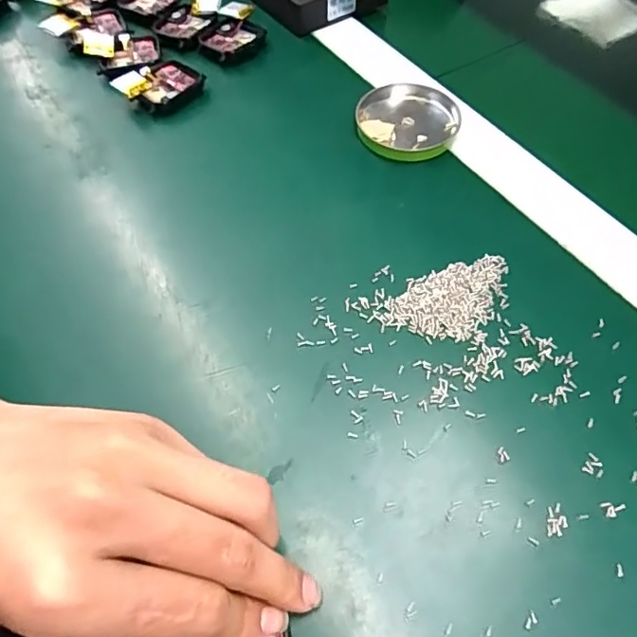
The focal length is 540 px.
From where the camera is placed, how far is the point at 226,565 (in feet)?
0.546

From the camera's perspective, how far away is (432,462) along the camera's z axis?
0.769ft

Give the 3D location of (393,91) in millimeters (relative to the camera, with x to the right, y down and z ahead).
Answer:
(51, -154, 363)

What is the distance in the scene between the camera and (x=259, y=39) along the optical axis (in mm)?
401

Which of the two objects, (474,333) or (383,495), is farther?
(474,333)

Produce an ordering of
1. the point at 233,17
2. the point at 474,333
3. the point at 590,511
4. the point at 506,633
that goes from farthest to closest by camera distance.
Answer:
the point at 233,17 > the point at 474,333 > the point at 590,511 > the point at 506,633

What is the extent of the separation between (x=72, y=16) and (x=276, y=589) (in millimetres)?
427

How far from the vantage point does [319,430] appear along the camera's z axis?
244 mm

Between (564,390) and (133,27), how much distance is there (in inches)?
15.65

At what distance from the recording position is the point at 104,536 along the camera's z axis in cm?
14.6

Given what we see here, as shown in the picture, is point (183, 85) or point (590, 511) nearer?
point (590, 511)

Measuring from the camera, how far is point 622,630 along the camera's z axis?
198 mm

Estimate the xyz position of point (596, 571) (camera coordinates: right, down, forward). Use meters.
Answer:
(0.110, 0.100, 0.209)

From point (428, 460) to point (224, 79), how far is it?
30.6 cm

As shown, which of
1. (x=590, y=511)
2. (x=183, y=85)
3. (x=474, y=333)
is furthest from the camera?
(x=183, y=85)

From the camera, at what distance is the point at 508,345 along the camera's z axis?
264 mm

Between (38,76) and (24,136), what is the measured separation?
6.9 cm

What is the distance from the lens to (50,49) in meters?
0.406

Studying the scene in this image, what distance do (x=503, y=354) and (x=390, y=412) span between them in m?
0.065

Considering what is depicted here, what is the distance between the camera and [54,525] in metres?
0.141

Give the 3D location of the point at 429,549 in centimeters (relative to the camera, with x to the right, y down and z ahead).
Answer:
(4.5, 9.4, 21.6)

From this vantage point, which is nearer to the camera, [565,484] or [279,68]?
[565,484]

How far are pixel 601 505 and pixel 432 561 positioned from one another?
76mm
